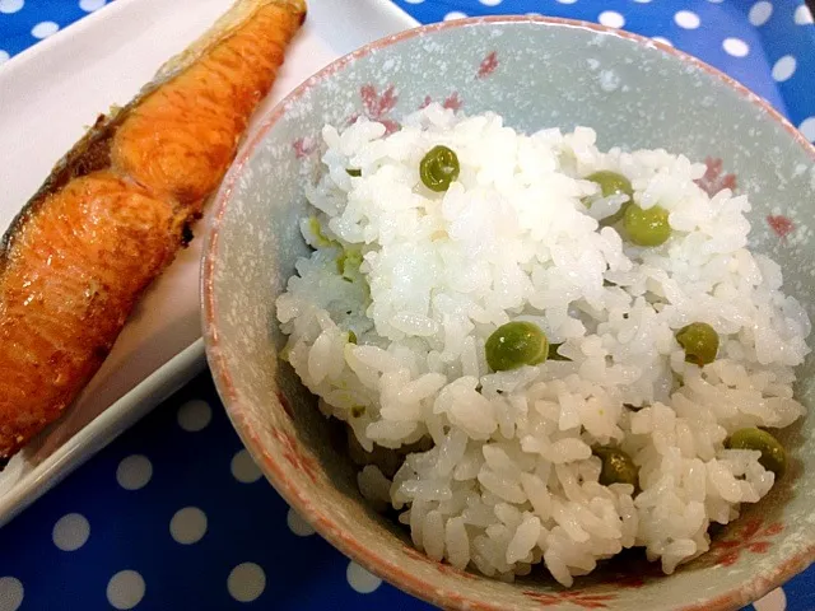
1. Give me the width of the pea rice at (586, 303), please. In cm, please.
It's about 8.3 cm across.
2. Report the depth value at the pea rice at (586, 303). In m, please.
I'd say 0.175 m.
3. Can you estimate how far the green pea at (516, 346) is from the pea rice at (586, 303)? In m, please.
About 0.020 m.
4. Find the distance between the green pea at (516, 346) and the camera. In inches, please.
The green pea at (516, 346) sits about 6.4 in away.
